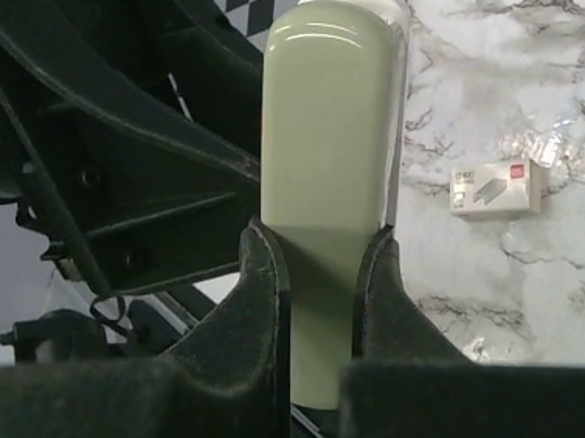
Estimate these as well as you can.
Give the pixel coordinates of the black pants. I can't spot any black pants.
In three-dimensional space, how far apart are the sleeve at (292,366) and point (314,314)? I can't answer that: there isn't a sleeve in the photo.
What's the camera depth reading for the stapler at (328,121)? Approx. 127 millimeters
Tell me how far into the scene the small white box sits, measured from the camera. Approx. 354 millimeters
